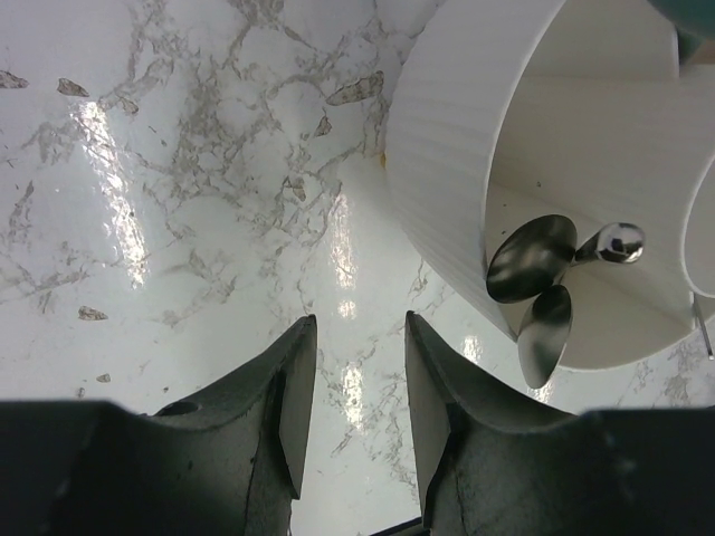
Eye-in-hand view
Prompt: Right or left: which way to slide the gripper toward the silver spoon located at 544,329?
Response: Right.

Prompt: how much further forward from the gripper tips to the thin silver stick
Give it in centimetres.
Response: Approximately 1.6 centimetres.

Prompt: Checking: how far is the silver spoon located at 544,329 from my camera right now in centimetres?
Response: Approximately 12.2 centimetres.

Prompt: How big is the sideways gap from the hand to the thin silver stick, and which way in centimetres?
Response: Right 13.0 centimetres.

